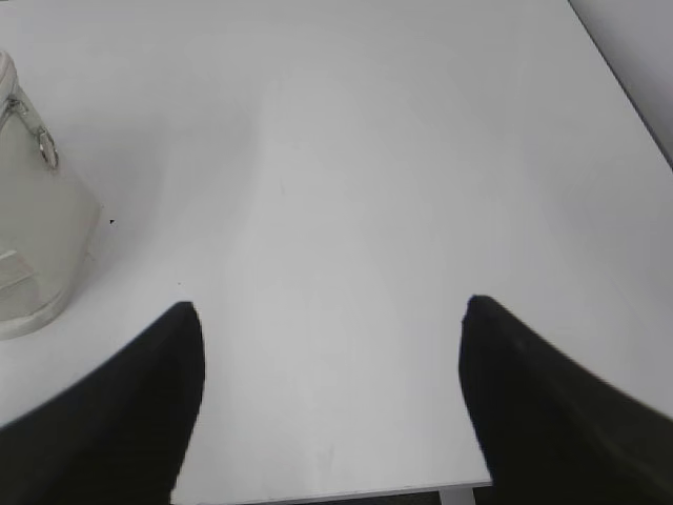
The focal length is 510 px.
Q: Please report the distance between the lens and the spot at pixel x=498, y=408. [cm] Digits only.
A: 10.0
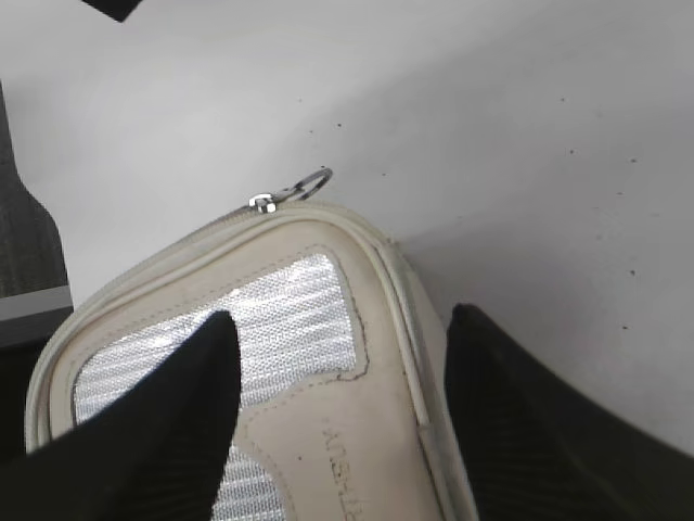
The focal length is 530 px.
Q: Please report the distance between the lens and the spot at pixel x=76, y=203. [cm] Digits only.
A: 37.7
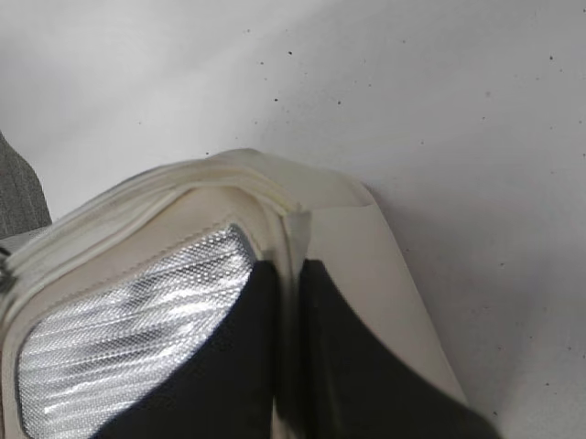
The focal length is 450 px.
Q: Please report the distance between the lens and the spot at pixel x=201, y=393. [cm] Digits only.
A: 6.5
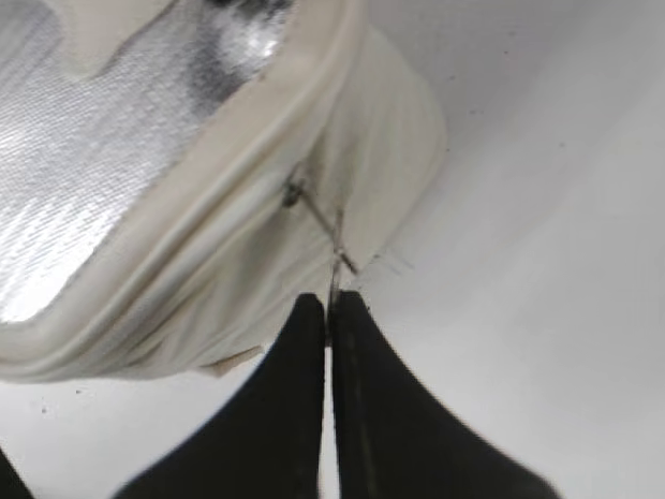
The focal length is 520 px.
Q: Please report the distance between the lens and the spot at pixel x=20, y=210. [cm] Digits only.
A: 13.4
